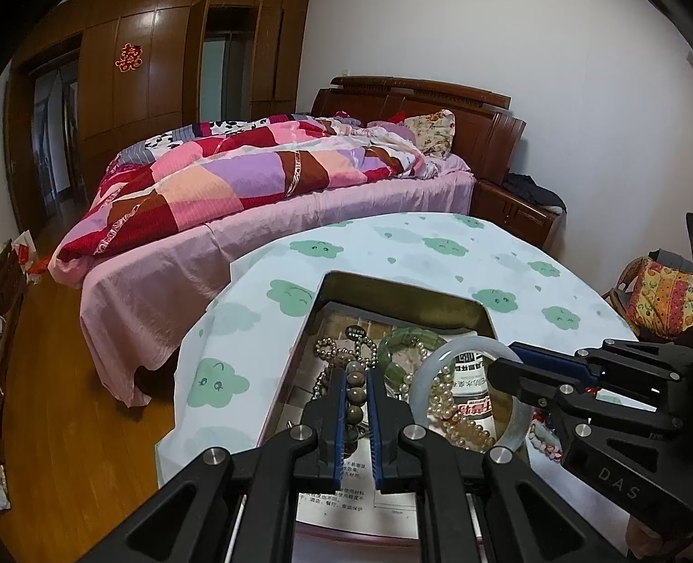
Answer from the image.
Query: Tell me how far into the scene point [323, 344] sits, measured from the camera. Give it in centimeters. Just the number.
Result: 22.4
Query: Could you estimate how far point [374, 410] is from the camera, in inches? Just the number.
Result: 3.5
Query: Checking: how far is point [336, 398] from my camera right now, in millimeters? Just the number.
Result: 93
